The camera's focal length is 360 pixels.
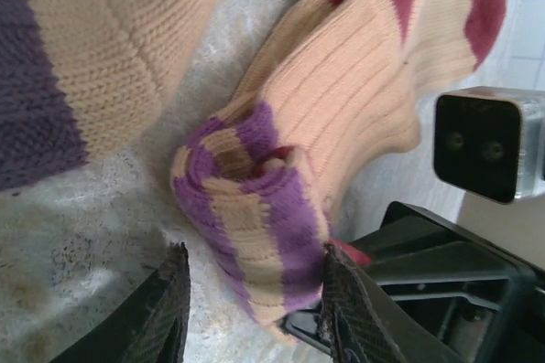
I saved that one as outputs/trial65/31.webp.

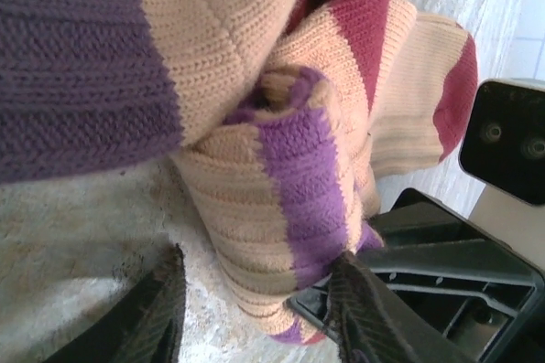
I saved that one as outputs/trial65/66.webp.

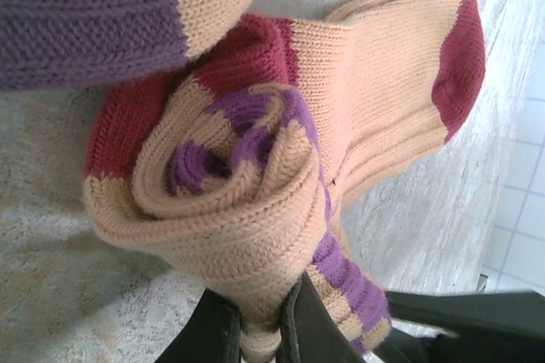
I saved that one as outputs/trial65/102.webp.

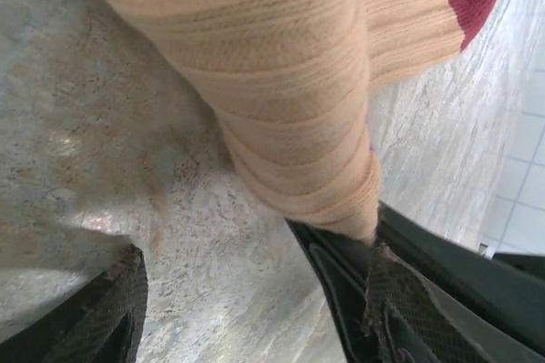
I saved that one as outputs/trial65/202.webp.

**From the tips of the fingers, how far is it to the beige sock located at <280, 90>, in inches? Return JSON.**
{"value_in": 2.1}

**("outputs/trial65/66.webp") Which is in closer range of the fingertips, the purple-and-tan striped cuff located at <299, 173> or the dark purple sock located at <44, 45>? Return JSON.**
{"value": "purple-and-tan striped cuff"}

